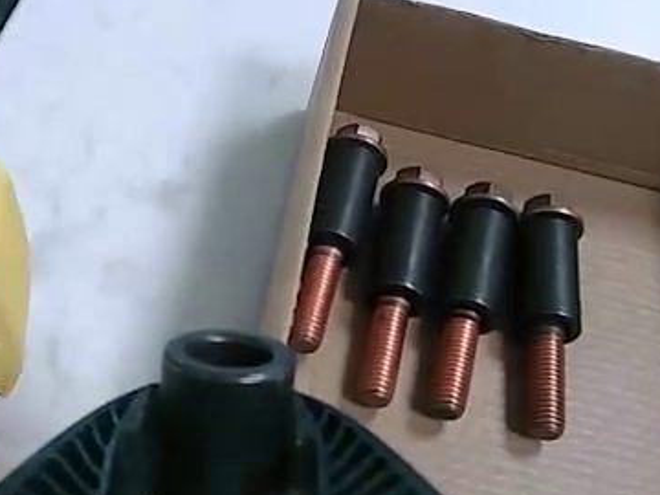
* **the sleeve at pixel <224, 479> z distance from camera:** 11.8cm
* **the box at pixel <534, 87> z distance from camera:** 25.8cm
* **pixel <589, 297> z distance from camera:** 25.6cm
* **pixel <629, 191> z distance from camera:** 28.4cm
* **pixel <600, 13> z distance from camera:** 34.1cm
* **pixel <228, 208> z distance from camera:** 24.8cm
